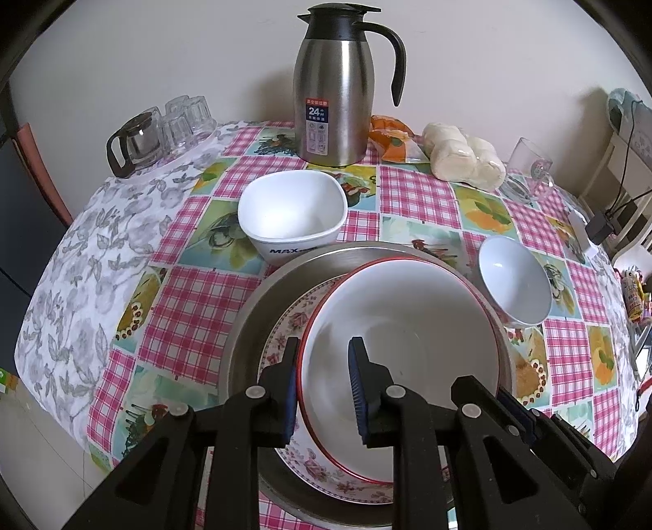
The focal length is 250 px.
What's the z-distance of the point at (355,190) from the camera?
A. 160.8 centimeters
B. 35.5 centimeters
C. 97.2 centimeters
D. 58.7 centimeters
B
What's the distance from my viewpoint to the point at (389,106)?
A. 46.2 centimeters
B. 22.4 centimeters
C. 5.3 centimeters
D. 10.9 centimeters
A
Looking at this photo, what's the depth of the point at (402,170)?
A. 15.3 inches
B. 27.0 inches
A
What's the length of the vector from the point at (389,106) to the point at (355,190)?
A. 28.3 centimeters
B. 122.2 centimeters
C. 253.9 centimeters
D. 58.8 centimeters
A
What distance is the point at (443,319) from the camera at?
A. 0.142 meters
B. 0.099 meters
A
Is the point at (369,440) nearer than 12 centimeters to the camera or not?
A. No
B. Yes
B
